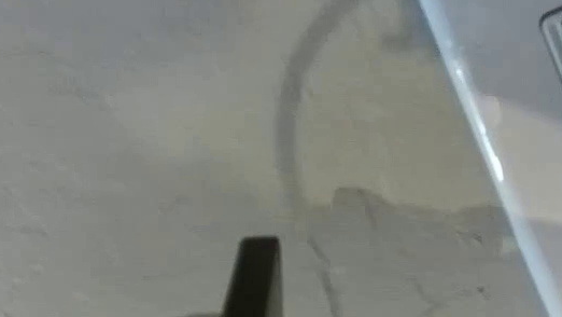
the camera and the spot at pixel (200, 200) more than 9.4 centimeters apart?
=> Yes
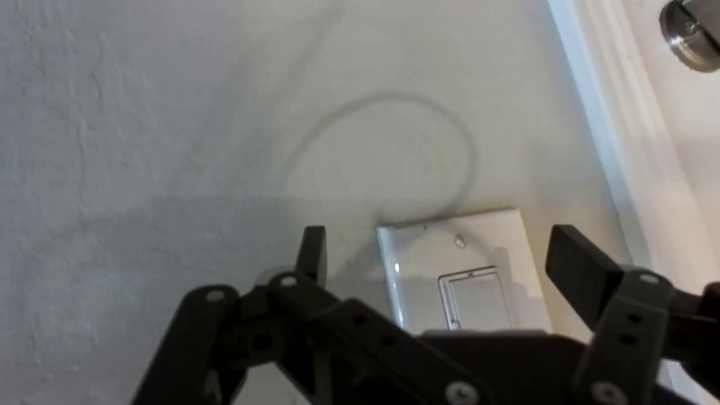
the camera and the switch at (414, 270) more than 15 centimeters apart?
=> Yes
